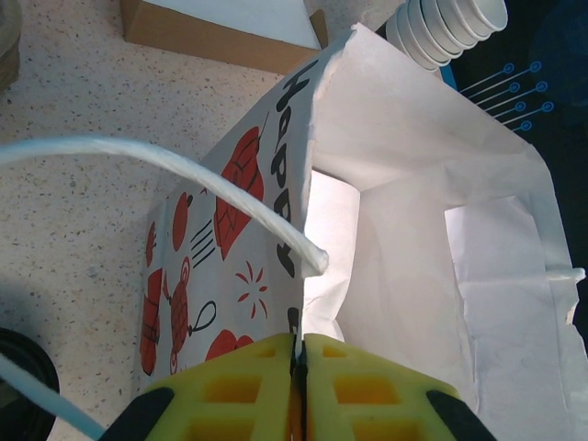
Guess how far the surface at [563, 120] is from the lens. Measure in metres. 0.602
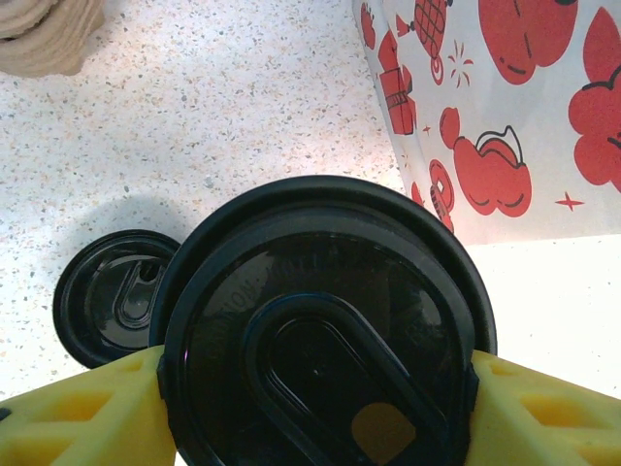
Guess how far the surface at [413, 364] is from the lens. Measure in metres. 0.082
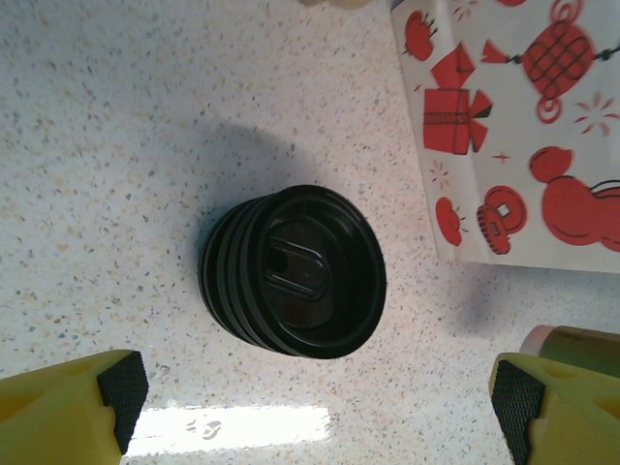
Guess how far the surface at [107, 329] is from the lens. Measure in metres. 0.211
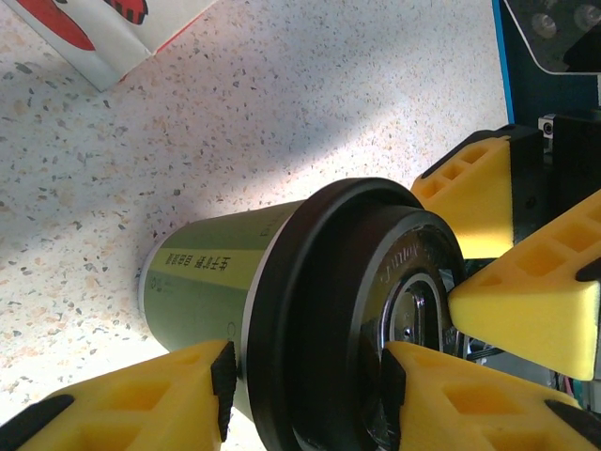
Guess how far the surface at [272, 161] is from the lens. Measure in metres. 0.222
